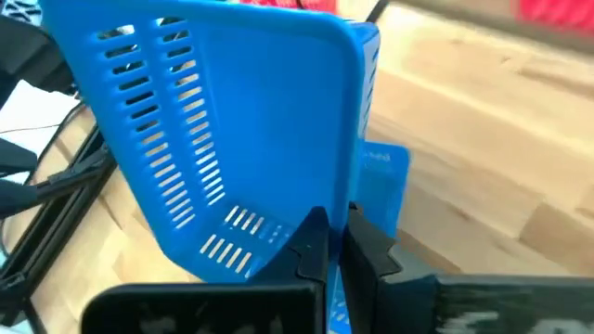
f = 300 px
- From the camera's viewpoint, is pixel [150, 67] closer in than pixel [574, 271]? Write 1 for yes and 0 for no.
- 1
- From the camera's viewpoint, is pixel [491, 85] closer in than pixel [39, 230]? Write 1 for yes and 0 for no.
- 1
- From the camera's viewpoint, is pixel [338, 188] closer in than pixel [208, 186]? Write 1 for yes and 0 for no.
- 1
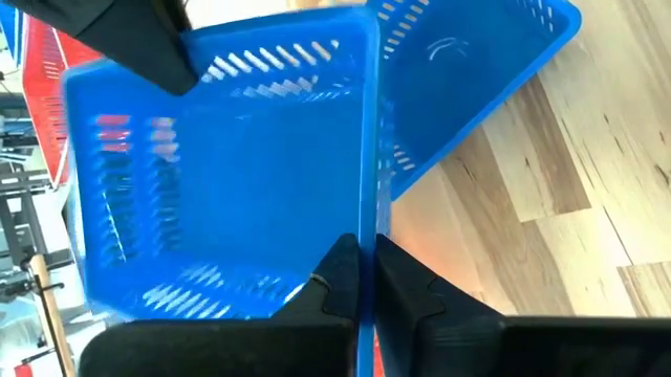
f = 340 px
- From the camera's viewpoint, is pixel [612, 220] closer in than pixel [439, 351]? Write 1 for yes and 0 for no.
- 0
- From the camera's viewpoint, is pixel [5, 219] closer in than pixel [174, 88]? Write 1 for yes and 0 for no.
- 0
- From the camera's viewpoint, is pixel [106, 40] closer in than pixel [319, 209]? Write 1 for yes and 0 for no.
- 1
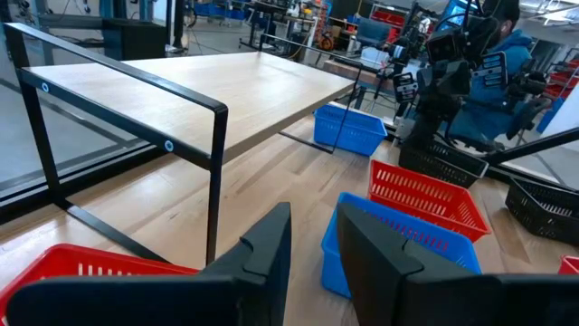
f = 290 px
- From the camera's viewpoint, is pixel [266, 117] closer in than pixel [374, 14]? Write 1 for yes and 0 for no.
- 1
- From the camera's viewpoint, is pixel [322, 21] closer in than pixel [365, 221]? Write 1 for yes and 0 for no.
- 0
- From the camera's viewpoint, is pixel [134, 28] closer in than pixel [372, 232]? Write 1 for yes and 0 for no.
- 0
